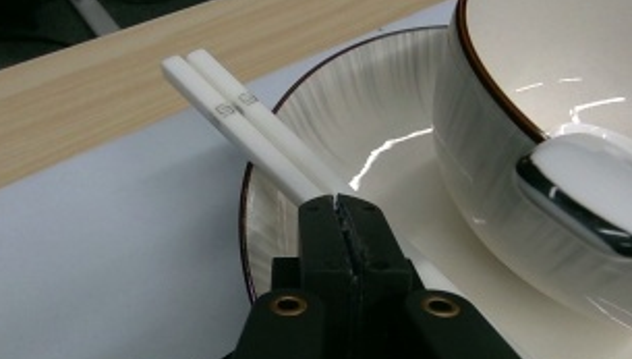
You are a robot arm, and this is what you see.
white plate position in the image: (x=342, y=111)
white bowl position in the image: (x=581, y=48)
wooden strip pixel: (x=65, y=102)
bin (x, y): not in frame
